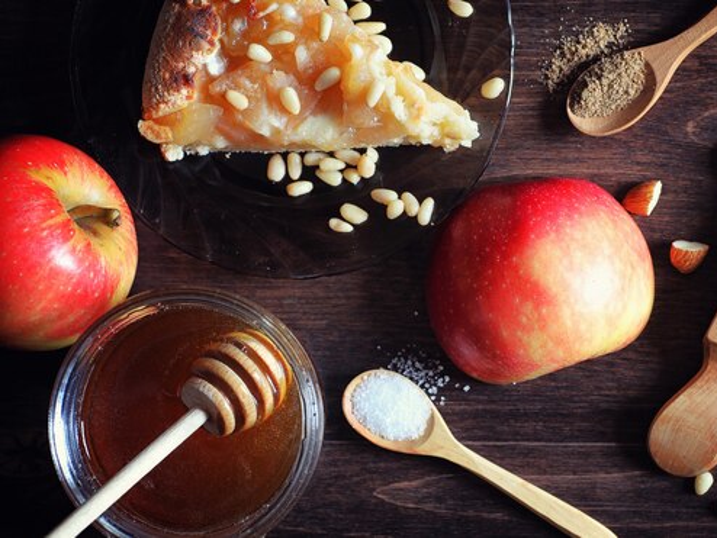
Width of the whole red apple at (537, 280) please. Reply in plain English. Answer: I'd put it at 3.0 inches.
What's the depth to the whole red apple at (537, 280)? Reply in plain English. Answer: Around 20.3 inches.
